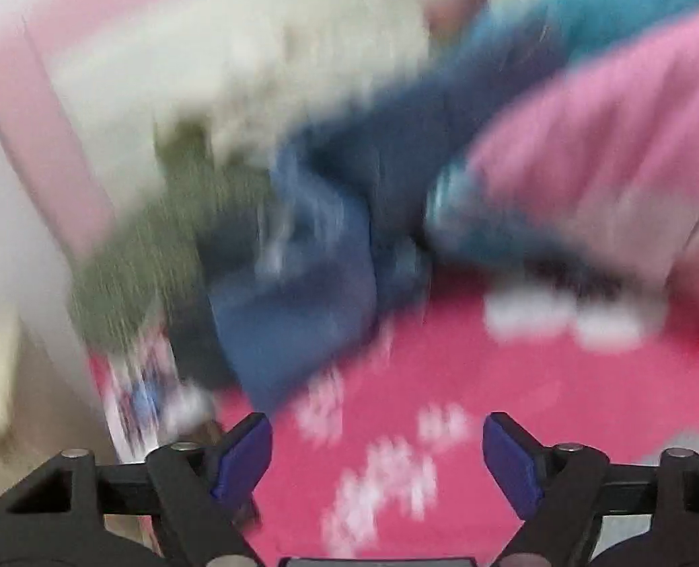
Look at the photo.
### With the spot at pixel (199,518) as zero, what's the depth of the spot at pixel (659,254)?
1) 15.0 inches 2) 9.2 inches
2)

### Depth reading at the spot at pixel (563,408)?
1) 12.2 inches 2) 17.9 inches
1)

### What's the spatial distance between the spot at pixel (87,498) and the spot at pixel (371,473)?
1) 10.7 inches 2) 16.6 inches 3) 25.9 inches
1)

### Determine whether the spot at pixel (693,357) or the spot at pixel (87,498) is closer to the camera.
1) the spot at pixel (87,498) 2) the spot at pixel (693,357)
1)

